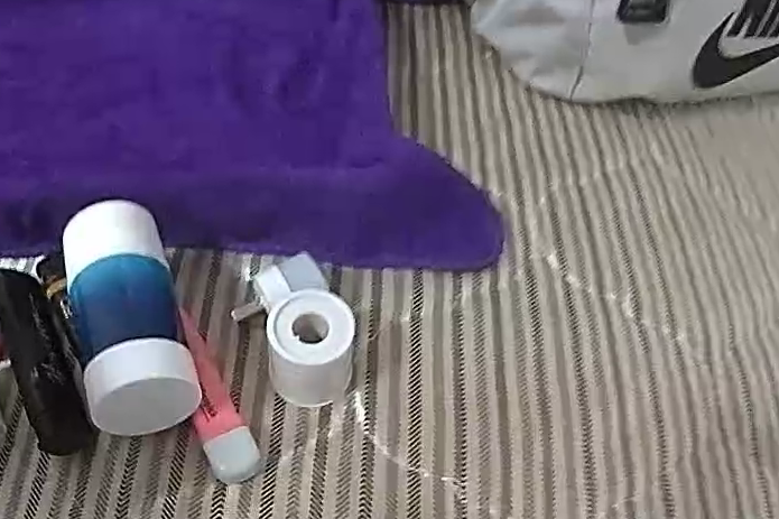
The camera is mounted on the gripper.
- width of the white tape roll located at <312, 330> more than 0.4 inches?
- Yes
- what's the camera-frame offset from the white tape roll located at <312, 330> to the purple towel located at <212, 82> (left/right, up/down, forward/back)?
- 1.9 inches to the left / 4.8 inches up / 3.7 inches forward
